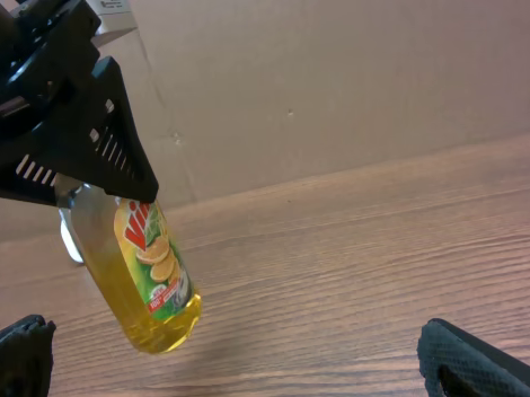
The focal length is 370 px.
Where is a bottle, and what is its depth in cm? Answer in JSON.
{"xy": [121, 236], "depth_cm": 20.3}
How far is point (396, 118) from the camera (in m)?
0.572
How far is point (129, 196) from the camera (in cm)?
19.5
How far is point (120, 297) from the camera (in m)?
0.216
